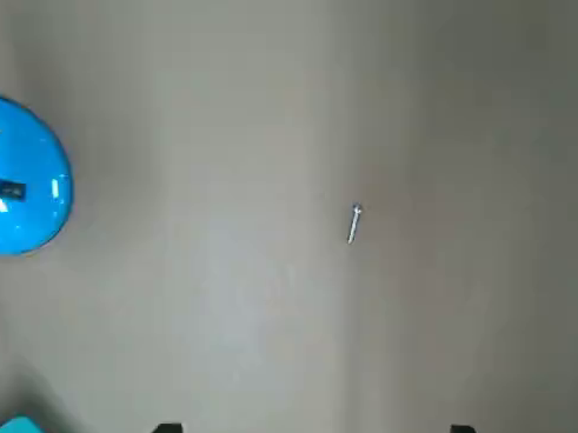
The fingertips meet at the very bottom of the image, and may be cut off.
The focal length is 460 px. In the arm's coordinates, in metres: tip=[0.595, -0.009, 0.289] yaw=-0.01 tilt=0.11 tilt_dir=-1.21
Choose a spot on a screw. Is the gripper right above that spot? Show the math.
Screw: at (354, 224)
Going straight down, the gripper lands at: (328, 269)
Gap right in the image ≈ 0.027 m
Gap up in the image ≈ 0.043 m
Image right, in the arm's axes = (cos(yaw), sin(yaw)) = (cos(-0.01), sin(-0.01)) = (1.000, -0.010)
Image up, in the arm's axes = (-sin(yaw), cos(yaw)) = (0.010, 1.000)
Move = gap right * image right + gap up * image up = 0.027 * (1.000, -0.010) + 0.043 * (0.010, 1.000) = (0.027, 0.043) m
Target = tip + move = (0.595, -0.009) + (0.027, 0.043) = (0.622, 0.034) m
Distance to move = sqrt(0.027^2 + 0.043^2) = 0.051 m
Lined up (within 0.02 m)? 0.051 >= 0.02, so no
